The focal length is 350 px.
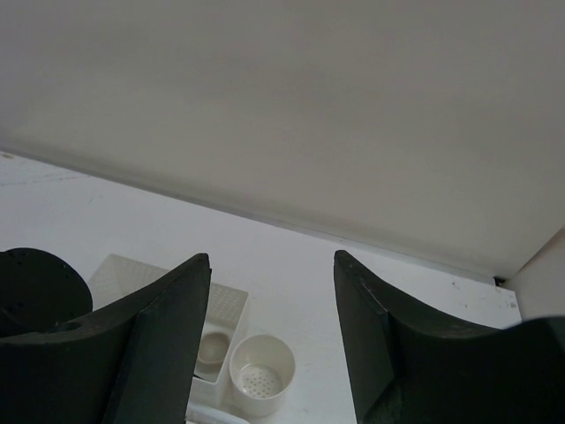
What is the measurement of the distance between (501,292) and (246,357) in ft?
1.533

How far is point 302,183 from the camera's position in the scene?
0.617 m

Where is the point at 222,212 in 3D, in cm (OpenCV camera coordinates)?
(-12.1, -0.4, 68.8)

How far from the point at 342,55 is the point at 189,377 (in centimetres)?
43.9

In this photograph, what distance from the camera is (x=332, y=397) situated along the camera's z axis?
0.458 meters

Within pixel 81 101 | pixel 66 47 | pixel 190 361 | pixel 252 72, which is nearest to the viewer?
pixel 190 361

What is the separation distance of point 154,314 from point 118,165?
704 mm

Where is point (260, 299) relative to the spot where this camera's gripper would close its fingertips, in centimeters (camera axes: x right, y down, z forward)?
(-3.2, 11.4, 40.4)

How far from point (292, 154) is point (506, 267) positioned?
0.440 meters

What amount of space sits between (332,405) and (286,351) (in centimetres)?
11.1

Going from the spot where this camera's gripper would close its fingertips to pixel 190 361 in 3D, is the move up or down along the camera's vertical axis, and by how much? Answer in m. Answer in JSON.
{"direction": "down", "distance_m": 0.030}

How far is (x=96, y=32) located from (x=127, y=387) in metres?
0.595

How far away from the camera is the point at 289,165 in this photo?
598mm

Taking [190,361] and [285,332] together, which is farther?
[285,332]

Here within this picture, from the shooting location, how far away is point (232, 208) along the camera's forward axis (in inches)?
27.63

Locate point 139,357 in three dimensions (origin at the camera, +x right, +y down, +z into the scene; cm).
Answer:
(-3.2, 3.2, 7.7)

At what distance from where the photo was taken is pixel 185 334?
0.364 feet

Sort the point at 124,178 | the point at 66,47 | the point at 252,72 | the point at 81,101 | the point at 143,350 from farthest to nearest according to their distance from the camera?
the point at 124,178, the point at 81,101, the point at 66,47, the point at 252,72, the point at 143,350

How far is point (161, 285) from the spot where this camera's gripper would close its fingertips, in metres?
0.055

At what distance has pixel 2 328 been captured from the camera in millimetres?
160

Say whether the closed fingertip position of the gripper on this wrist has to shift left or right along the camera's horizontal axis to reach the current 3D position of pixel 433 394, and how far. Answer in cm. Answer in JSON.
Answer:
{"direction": "right", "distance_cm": 3.0}

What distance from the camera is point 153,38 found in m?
0.499

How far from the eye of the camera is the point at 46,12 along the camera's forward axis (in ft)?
1.687

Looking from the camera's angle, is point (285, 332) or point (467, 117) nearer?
point (467, 117)

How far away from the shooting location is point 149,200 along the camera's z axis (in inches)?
26.79

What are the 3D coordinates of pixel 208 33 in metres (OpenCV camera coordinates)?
(-0.103, -0.248, 0.474)
